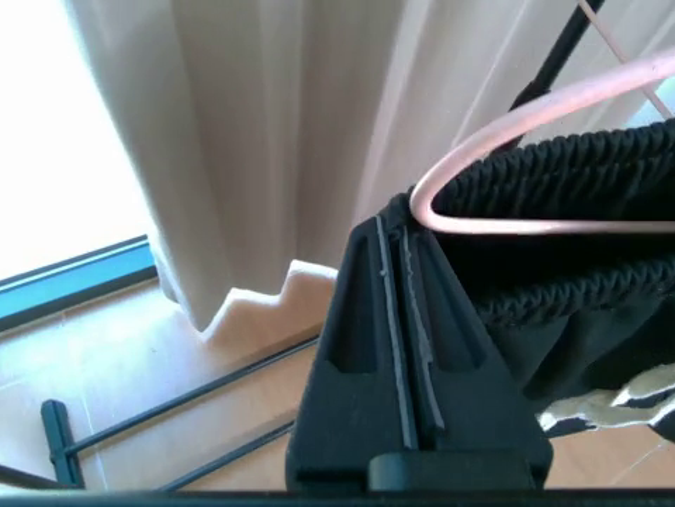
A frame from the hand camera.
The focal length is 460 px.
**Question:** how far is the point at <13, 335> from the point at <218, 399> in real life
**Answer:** approx. 492 mm

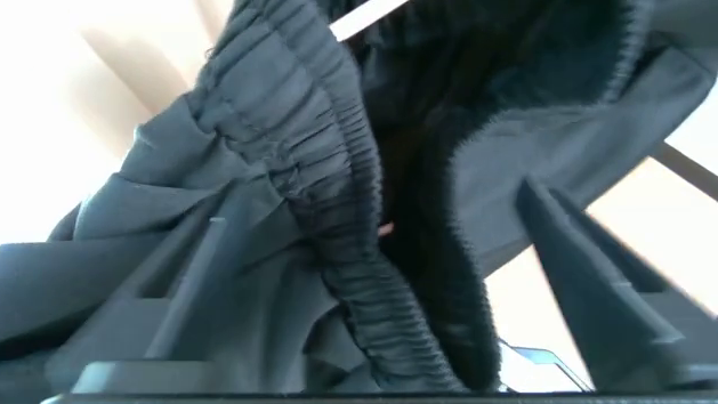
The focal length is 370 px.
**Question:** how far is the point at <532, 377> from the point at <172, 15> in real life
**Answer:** approx. 1049 mm

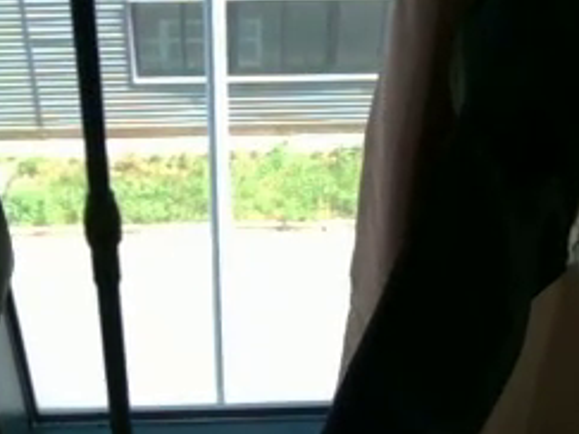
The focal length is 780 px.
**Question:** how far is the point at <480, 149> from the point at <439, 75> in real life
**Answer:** approx. 361 mm

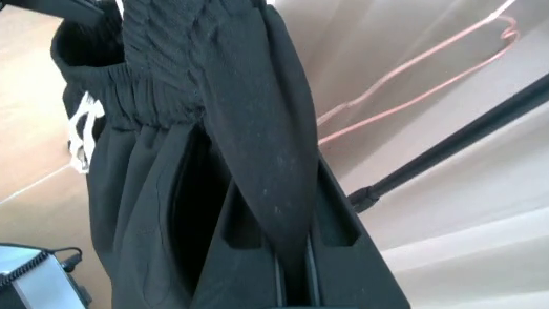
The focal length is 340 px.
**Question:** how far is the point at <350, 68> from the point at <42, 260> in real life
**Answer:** approx. 869 mm

